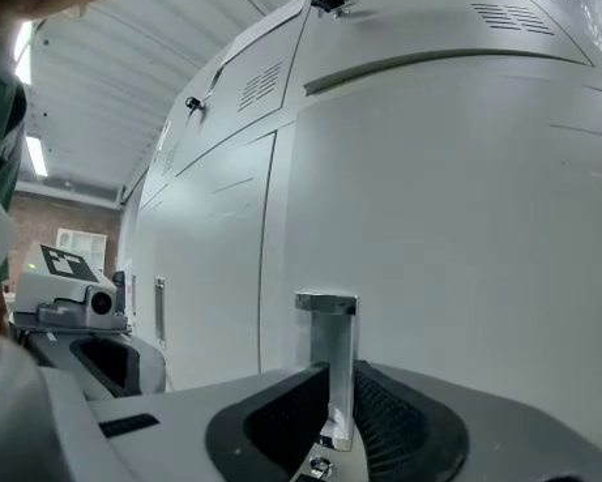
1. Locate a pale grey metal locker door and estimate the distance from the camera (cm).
(x=483, y=255), 6.8 cm
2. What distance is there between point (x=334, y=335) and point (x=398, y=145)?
They're about 12.4 cm apart.
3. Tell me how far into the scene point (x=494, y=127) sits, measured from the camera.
Approximately 7.2 cm.
